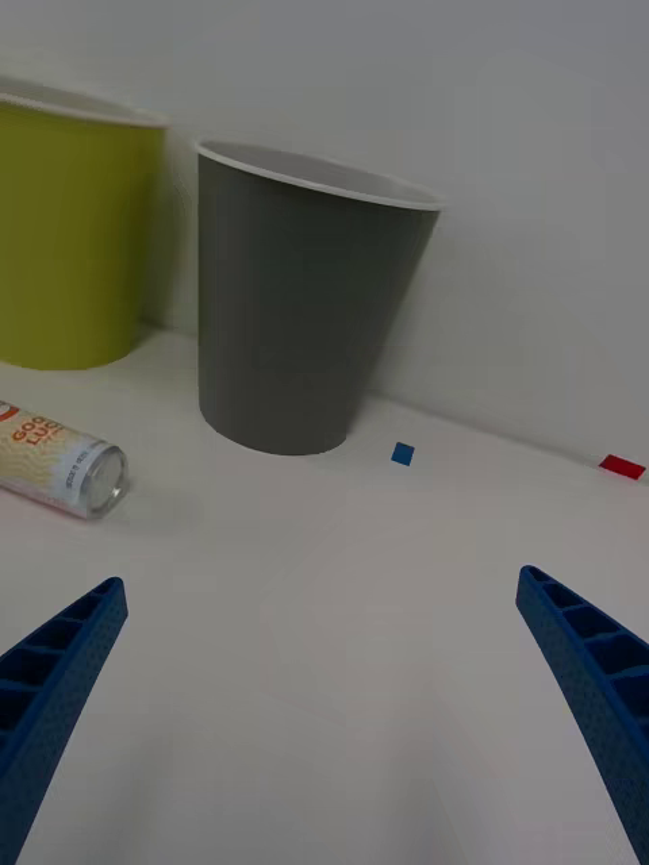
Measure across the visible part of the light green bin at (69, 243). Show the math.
Real size ~ 27.7 cm
Edge pixels: (83, 95), (83, 368)
Size in pixels = 368 - 95 = 273 px
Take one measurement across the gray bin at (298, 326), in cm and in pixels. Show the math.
Real size ~ 28.4 cm
Edge pixels: (252, 448), (324, 159)
Size in pixels = sqrt((324 - 252)**2 + (448 - 159)**2) = 298 px
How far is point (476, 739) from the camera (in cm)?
29.4
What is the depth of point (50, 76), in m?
0.539
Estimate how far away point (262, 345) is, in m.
0.417
